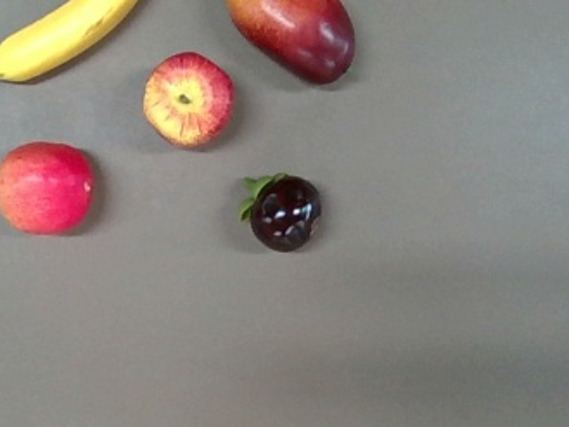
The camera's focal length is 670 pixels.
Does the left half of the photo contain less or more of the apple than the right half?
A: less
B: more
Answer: B
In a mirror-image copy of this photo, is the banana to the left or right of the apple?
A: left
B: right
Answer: B
